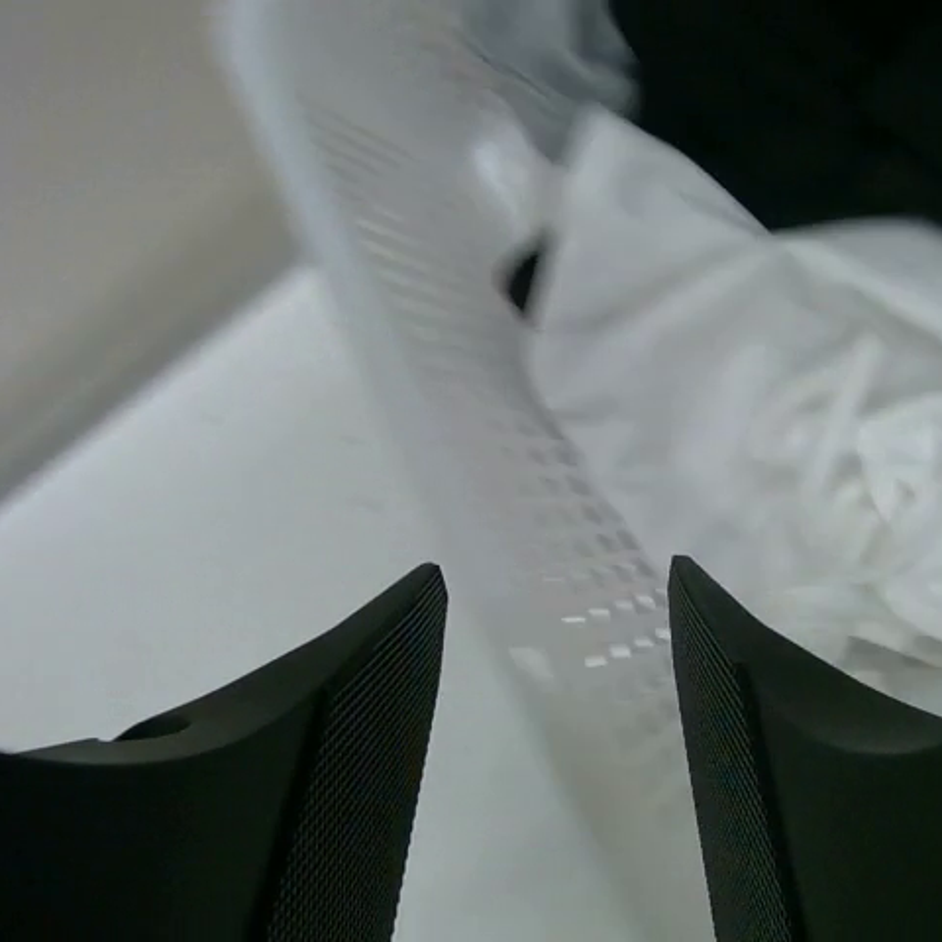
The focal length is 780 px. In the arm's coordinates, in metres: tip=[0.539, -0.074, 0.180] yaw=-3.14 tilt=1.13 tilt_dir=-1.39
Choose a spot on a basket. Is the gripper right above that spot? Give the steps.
Basket: at (405, 161)
Going straight down, the gripper lands at: (711, 611)
Gap right in the picture ~ -0.089 m
Gap up in the picture ~ 0.160 m
Picture right, in the arm's axes = (cos(yaw), sin(yaw)) = (cos(-3.14), sin(-3.14)) = (-1.000, -0.002)
Picture up, in the arm's axes = (-sin(yaw), cos(yaw)) = (0.002, -1.000)
Move = gap right * picture right + gap up * picture up = -0.089 * (-1.000, -0.002) + 0.160 * (0.002, -1.000) = (0.089, -0.160) m
Target = tip + move = (0.539, -0.074) + (0.089, -0.160) = (0.628, -0.234) m
Distance to move = sqrt(0.089**2 + (-0.160)**2) = 0.183 m
Lined up (within 0.02 m)? 0.183 >= 0.02, so no
